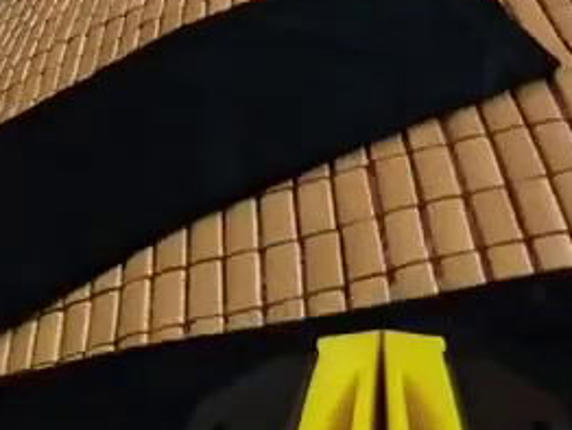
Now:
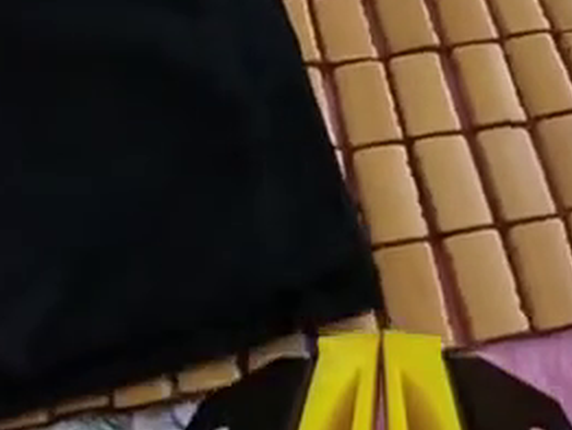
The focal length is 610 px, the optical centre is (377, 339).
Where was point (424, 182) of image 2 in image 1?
out of view
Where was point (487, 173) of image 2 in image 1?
out of view
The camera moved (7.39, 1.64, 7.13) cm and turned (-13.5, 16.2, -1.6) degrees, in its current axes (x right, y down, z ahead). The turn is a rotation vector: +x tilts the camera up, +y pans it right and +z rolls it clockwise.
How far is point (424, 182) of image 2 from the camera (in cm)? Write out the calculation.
Match in image 1: out of view, so can't triangulate
Estimated depth ≈ 22.2 cm
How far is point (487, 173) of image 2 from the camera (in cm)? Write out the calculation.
Match in image 1: out of view, so can't triangulate
Estimated depth ≈ 22.3 cm
